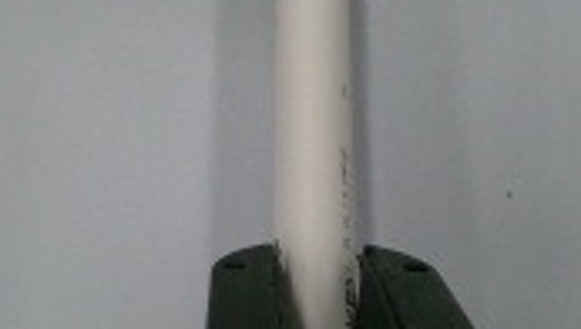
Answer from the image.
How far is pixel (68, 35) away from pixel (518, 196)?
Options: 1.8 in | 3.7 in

3.7 in

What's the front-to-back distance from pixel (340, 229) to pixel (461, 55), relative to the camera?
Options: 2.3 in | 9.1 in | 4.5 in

2.3 in

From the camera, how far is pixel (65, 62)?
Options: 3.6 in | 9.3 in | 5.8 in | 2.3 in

5.8 in

